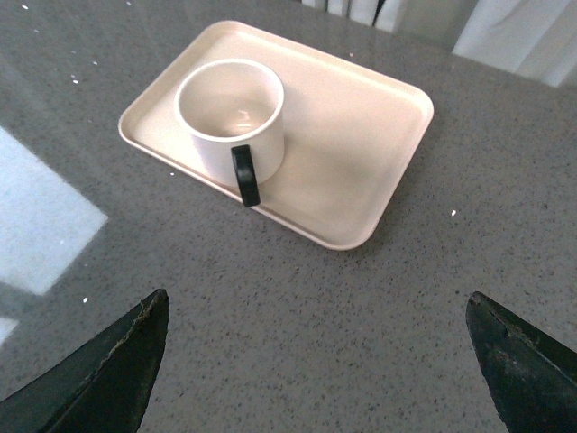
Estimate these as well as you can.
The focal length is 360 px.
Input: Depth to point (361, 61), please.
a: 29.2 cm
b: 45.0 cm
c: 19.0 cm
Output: b
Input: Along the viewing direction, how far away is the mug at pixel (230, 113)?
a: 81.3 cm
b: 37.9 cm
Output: b
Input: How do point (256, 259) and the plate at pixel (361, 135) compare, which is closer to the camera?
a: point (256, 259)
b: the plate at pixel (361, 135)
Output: a
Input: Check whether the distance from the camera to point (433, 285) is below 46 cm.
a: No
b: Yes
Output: b
